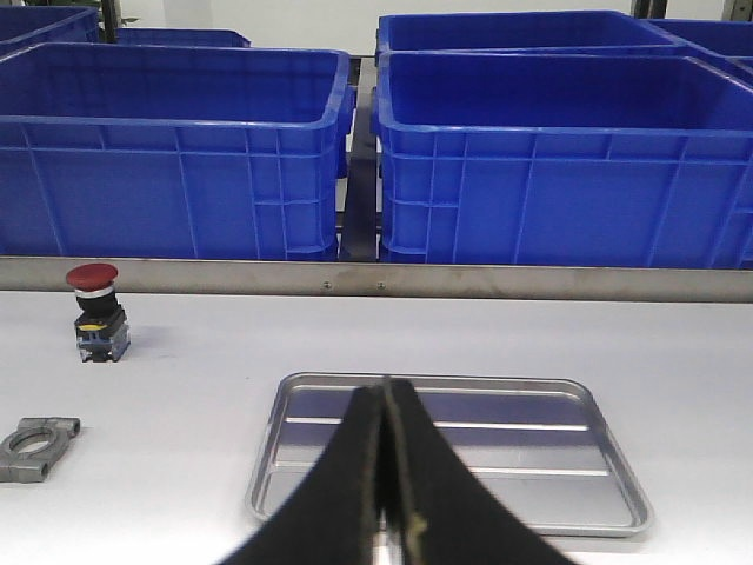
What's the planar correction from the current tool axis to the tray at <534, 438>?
right 10.8 cm, down 17.5 cm

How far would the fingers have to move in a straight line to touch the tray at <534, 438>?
30.8 cm

